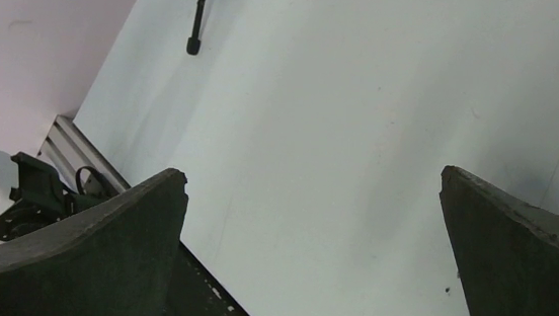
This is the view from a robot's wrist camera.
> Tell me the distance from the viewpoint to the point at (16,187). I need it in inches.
17.8 in
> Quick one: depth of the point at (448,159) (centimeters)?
32.2 cm
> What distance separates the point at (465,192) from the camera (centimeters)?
12.5 cm
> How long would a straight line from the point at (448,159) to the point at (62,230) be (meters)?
0.285 m
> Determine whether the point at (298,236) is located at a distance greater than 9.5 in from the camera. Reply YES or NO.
YES
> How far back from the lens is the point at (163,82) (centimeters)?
60.2 cm
